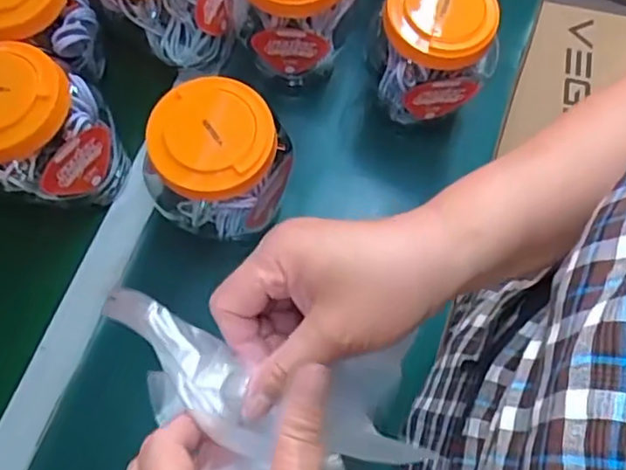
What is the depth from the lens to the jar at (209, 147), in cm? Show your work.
Edges: (217, 75), (218, 239)
True size across the line of sight ≈ 13.4 cm
Apparent size = √((218 - 217)² + (239 - 75)²) = 164 px
Focal length ≈ 630 px
Distance from the camera = focal length · true size / apparent size = 630 · 13.4 / 164 = 51.5 cm
